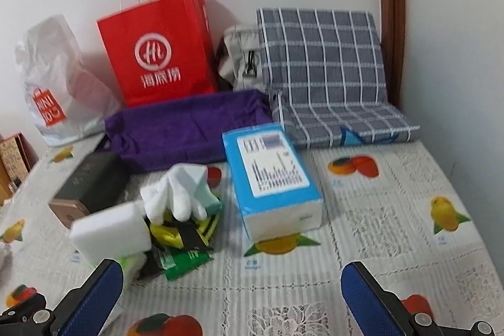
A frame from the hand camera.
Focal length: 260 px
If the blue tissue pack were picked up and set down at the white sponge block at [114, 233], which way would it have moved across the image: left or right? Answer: left
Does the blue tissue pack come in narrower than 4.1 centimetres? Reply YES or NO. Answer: NO.
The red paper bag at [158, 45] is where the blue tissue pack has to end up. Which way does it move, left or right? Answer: left
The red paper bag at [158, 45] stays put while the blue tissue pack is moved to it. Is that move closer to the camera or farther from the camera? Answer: farther
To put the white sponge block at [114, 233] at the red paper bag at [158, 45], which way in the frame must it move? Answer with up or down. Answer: up
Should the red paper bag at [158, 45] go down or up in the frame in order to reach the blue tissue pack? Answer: down
